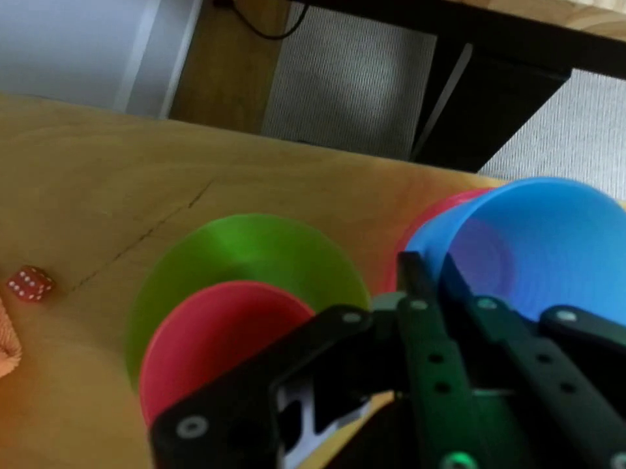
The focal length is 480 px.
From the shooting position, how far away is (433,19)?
16.77 inches

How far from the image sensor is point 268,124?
1127 mm

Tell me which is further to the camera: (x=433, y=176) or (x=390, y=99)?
(x=390, y=99)

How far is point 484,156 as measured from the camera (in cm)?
68.0

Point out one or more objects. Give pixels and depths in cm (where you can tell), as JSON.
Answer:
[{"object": "pink bowl", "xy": [425, 217]}, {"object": "blue cup", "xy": [573, 247], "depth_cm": 18.5}]

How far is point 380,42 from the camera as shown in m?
1.142

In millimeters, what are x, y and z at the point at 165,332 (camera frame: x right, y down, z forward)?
(-58, 39, 191)

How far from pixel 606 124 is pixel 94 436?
1202mm

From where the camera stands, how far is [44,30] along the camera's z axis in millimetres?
738

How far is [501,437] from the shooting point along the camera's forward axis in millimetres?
82

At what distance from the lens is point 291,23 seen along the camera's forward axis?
1.171m

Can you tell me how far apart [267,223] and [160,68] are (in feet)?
3.208

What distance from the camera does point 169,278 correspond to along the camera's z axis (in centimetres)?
24.6

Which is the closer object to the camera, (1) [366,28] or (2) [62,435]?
(2) [62,435]

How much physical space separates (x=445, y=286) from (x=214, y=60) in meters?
1.155

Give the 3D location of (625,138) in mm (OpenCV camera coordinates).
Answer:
(723, -223, 1077)

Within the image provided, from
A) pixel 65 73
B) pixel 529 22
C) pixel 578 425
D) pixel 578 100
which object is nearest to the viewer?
pixel 578 425

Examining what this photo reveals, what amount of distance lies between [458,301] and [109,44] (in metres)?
0.941
